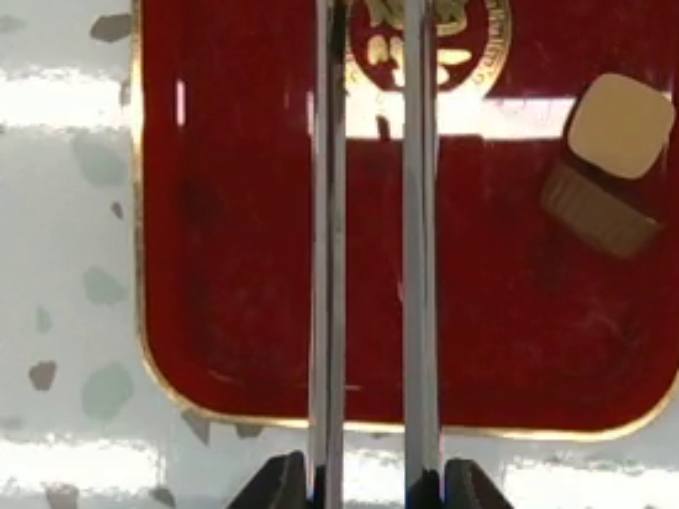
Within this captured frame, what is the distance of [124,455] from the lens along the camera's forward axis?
1.064 feet

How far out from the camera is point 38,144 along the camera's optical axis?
0.318 metres

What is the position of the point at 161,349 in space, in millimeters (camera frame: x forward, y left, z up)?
(302, 55, -30)

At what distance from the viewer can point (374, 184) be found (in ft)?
1.003

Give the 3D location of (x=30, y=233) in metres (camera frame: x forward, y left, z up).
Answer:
(0.321, 0.099, 0.006)

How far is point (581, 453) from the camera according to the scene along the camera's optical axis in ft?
1.012

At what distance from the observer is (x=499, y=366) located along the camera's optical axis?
306 millimetres

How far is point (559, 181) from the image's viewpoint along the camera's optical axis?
0.284m

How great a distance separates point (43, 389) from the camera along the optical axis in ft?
1.066

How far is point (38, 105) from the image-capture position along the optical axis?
1.041ft

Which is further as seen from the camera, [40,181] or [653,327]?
[40,181]

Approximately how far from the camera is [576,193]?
281 mm

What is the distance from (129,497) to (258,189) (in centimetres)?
11.3

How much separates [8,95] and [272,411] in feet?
0.427

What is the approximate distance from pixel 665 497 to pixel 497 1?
16.5cm

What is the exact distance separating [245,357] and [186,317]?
23 mm

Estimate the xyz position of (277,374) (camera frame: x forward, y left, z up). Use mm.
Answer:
(314, 20, -39)

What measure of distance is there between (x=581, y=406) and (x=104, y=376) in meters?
0.155

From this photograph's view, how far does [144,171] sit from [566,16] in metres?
0.135
